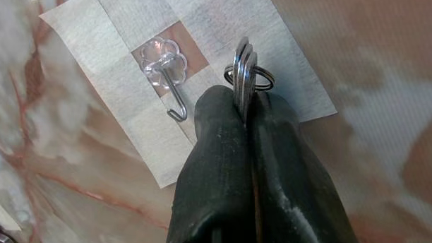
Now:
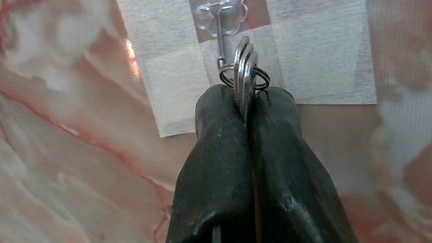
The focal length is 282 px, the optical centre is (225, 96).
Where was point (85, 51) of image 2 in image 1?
[83, 126]
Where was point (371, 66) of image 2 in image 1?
[315, 76]
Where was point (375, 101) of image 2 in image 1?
[334, 110]
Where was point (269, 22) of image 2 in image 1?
[207, 63]
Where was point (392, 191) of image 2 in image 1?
[399, 200]
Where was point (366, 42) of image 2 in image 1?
[299, 55]
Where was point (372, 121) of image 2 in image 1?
[341, 131]
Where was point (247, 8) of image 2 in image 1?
[184, 56]
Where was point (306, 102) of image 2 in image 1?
hidden
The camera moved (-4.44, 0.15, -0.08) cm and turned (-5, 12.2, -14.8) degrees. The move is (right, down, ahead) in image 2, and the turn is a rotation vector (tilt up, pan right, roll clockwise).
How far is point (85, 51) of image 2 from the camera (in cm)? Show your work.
Match in image 1: (83, 126)
Lens distortion: small
With the camera's turn undone = (83, 126) rotated by (5, -12.2, 14.8) degrees = (-2, 53)
Shift in x = -2 - 85 = -87 px
Pixels from centre = -2 - 225 = -227 px
Depth = (focal length * move right - pixels from centre * move ahead) / shift = (282 * (-4.44) - (-227) * (-0.08)) / (-87) = (-1252.08 - 18.16) / (-87) = -1270.24 / (-87) = 14.6 cm
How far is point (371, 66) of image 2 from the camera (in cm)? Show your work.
Match in image 1: (315, 76)
Lens distortion: small
With the camera's turn undone = (315, 76) rotated by (5, -12.2, 14.8) degrees = (258, 68)
Shift in x = 258 - 371 = -113 px
Pixels from centre = 258 - 225 = 33 px
Depth = (focal length * move right - pixels from centre * move ahead) / shift = (282 * (-4.44) - 33 * (-0.08)) / (-113) = (-1252.08 - (-2.64)) / (-113) = -1249.44 / (-113) = 11.1 cm
